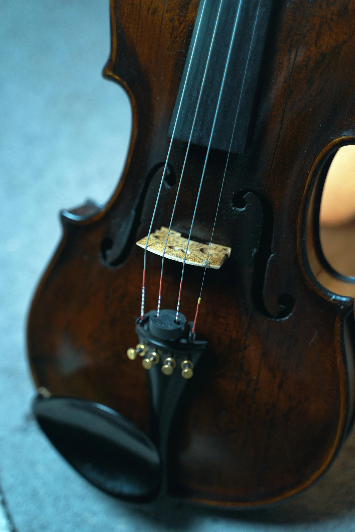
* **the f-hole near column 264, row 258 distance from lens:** 321 millimeters.
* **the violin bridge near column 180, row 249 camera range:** 314 millimeters.
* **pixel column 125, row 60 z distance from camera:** 330 millimeters.
